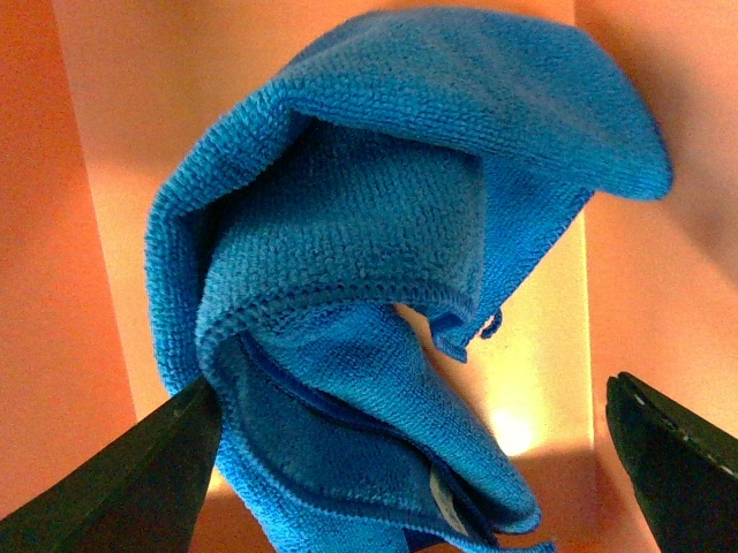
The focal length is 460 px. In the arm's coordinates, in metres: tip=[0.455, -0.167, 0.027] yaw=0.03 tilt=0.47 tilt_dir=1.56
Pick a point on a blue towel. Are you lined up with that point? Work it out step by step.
Blue towel: at (382, 265)
Going straight down, the gripper lands at: (387, 336)
Error right in the image ≈ -0.006 m
Error up in the image ≈ 0.026 m
Image right, in the arm's axes = (cos(yaw), sin(yaw)) = (cos(0.03), sin(0.03)) = (1.000, 0.030)
Image up, in the arm's axes = (-sin(yaw), cos(yaw)) = (-0.030, 1.000)
Move = error right · image right + error up · image up = -0.006 · (1.000, 0.030) + 0.026 · (-0.030, 1.000) = (-0.007, 0.026) m
New position = tip + move = (0.455, -0.167) + (-0.007, 0.026) = (0.448, -0.141) m
Distance to move = √((-0.007)² + 0.026²) = 0.027 m
Lined up (within 0.02 m)? 0.027 ≥ 0.02, so no
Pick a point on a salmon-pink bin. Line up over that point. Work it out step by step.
Salmon-pink bin: at (93, 229)
Going straight down, the gripper lands at: (387, 336)
Error right in the image ≈ -0.134 m
Error up in the image ≈ 0.038 m
Image right, in the arm's axes = (cos(yaw), sin(yaw)) = (cos(0.03), sin(0.03)) = (1.000, 0.030)
Image up, in the arm's axes = (-sin(yaw), cos(yaw)) = (-0.030, 1.000)
Move = error right · image right + error up · image up = -0.134 · (1.000, 0.030) + 0.038 · (-0.030, 1.000) = (-0.135, 0.034) m
New position = tip + move = (0.455, -0.167) + (-0.135, 0.034) = (0.320, -0.133) m
Distance to move = √((-0.135)² + 0.034²) = 0.139 m
Lined up to begin with (within 0.02 m)? 0.139 ≥ 0.02, so no
